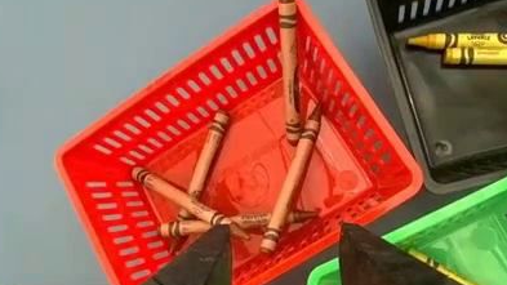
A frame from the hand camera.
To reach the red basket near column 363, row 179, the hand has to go right.
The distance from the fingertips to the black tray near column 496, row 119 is 0.175m.
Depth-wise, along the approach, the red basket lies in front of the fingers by 0.123m.
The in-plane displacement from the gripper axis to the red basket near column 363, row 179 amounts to 0.055m right and 0.030m down.
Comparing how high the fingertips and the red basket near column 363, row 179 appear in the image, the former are lower.
